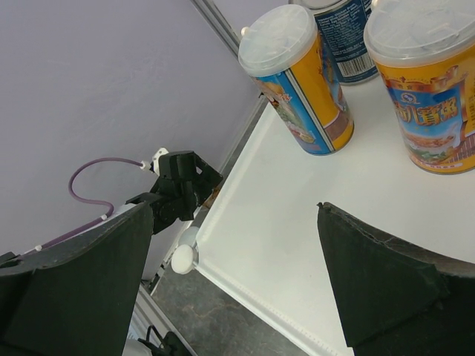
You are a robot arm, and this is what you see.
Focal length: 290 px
If the orange can at <427, 96> and the colourful can at <297, 81> were packed into a tray keeping their left-to-right order from the photo, which end would the orange can at <427, 96> go in, left or right? right
For a person standing opposite the camera and facing it, which side of the orange can at <427, 96> is the colourful can at <297, 81> on from their point of view, left or right? right
Suppose a lens blur is added that grows stronger with distance from the camera. Which of the blue can at <345, 37> or the orange can at <427, 96> would be more blurred? the blue can
Leaving out the nearer of the blue can at <345, 37> and the orange can at <427, 96> to the camera, is the blue can at <345, 37> the one left? yes
